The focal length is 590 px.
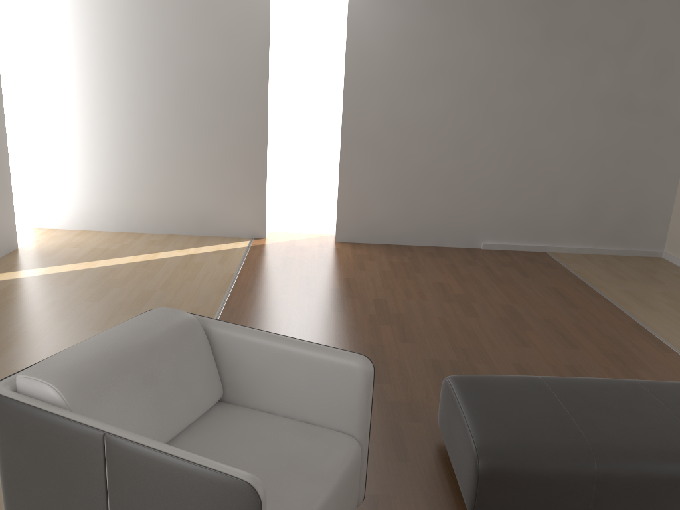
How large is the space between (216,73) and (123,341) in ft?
13.5

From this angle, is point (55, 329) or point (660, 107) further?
point (660, 107)

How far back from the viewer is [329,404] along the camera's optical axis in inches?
80.6

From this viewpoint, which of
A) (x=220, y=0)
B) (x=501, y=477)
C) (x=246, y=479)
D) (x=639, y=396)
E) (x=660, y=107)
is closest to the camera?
(x=246, y=479)

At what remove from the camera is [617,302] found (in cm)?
465

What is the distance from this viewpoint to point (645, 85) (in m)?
5.61

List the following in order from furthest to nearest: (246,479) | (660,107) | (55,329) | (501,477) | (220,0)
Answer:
(660,107) → (220,0) → (55,329) → (501,477) → (246,479)

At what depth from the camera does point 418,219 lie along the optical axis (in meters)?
5.92

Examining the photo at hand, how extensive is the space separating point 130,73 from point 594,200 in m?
4.66

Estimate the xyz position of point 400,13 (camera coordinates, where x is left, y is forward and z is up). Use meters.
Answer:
(-0.55, 5.37, 2.20)

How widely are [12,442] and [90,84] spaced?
458 cm

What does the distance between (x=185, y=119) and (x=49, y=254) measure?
172 cm

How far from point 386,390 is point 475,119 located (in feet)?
11.2

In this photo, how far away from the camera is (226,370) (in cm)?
220

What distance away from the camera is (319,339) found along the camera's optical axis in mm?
3673

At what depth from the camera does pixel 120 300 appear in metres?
4.12

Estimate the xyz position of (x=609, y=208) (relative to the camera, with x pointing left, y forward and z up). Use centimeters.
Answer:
(-272, 594, 47)

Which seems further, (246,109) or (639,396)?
(246,109)

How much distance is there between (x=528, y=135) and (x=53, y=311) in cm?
442

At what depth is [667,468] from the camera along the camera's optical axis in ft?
6.81

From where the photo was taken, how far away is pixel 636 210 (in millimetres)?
5957

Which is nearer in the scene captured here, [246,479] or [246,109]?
[246,479]

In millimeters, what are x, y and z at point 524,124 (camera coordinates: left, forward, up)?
(-1778, 5683, 1259)
